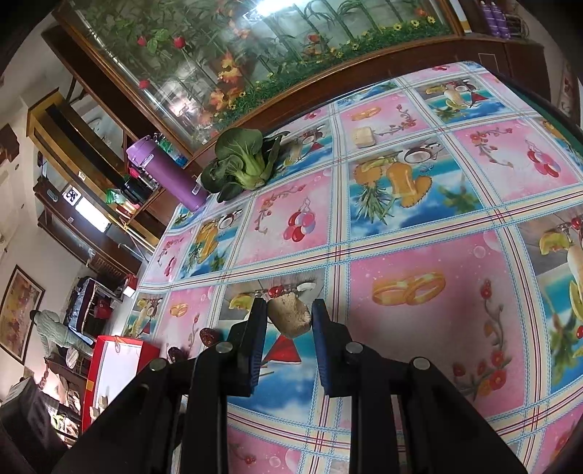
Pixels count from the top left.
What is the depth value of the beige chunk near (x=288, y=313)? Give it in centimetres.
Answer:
12cm
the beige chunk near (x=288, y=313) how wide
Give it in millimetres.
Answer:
21mm
